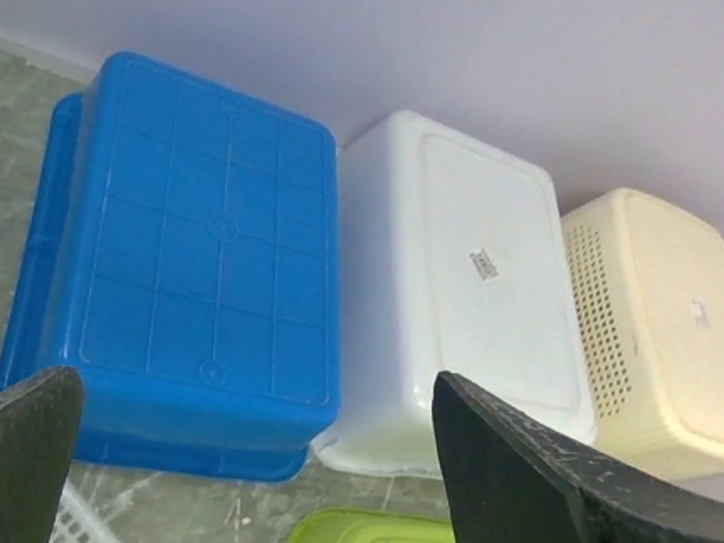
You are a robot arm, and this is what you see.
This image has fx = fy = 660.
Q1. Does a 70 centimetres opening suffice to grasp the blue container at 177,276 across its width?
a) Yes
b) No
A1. a

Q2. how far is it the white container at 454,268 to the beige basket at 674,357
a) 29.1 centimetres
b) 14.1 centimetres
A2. a

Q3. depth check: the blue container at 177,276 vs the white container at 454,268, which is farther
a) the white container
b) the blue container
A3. a

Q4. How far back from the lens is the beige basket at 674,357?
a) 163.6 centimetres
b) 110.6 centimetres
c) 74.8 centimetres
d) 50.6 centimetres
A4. c

